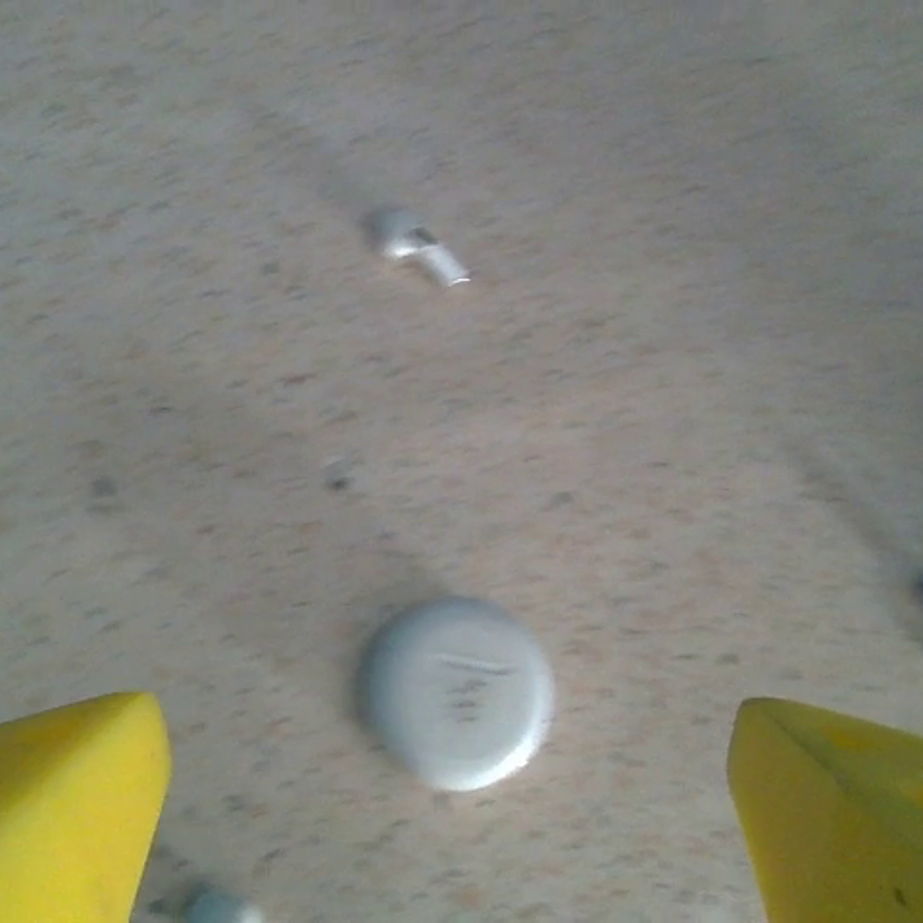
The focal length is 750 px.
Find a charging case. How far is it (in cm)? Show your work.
Pixel: (456, 693)
Endpoints: (388, 621), (528, 761)
Size in pixels = √((528 - 388)² + (761 - 621)²) = 198 px
Real size ≈ 5.2 cm
Depth = focal length · real size / size in pixels = 750 · 5.2 / 198 = 19.7 cm
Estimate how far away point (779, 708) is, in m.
0.087
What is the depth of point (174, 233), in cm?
23.2
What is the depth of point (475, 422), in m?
0.241
